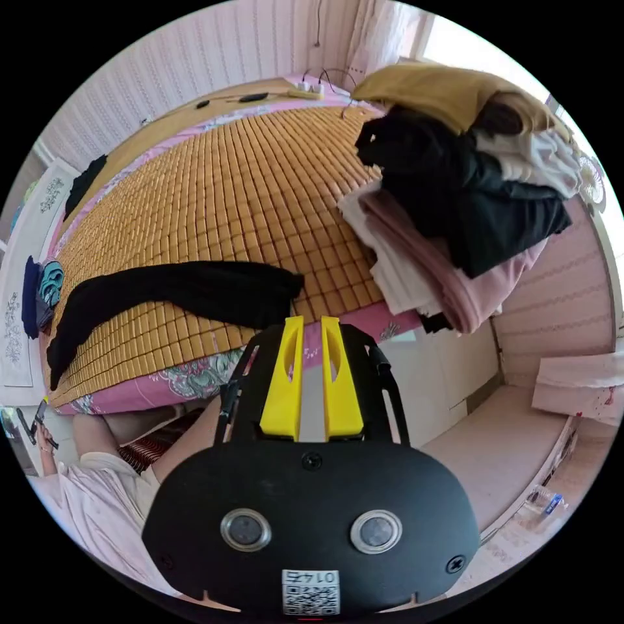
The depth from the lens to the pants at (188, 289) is thirty-one centimetres.
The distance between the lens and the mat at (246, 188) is thirty-six centimetres.
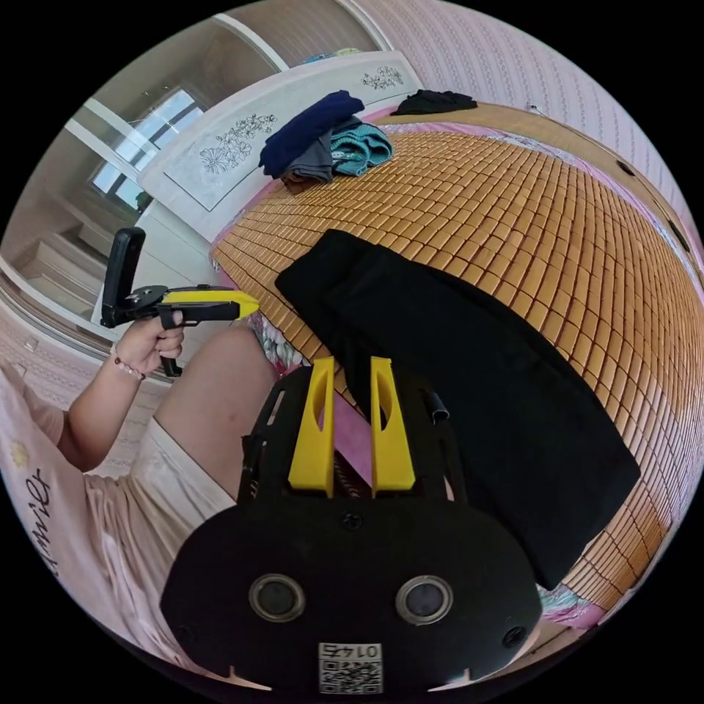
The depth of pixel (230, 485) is twenty-five centimetres.
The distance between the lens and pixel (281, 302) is thirty-eight centimetres.
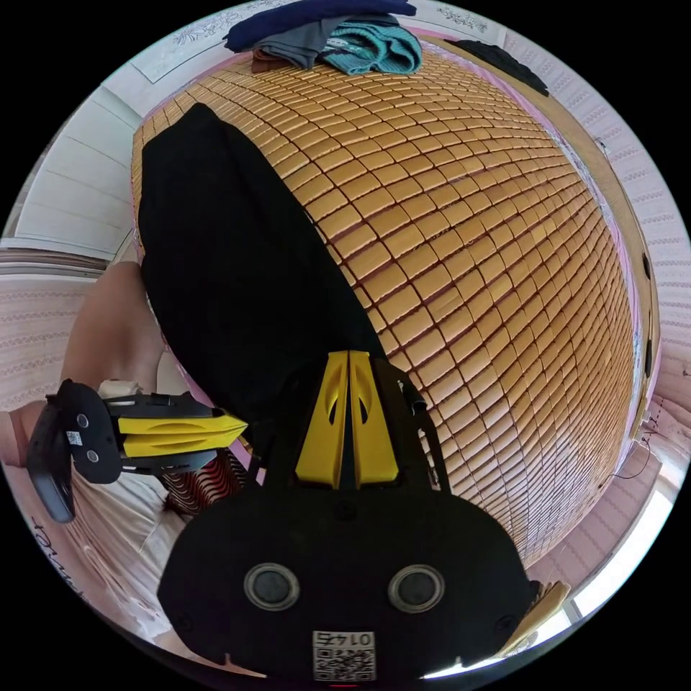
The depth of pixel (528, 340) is twenty-one centimetres.
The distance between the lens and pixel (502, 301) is twenty centimetres.
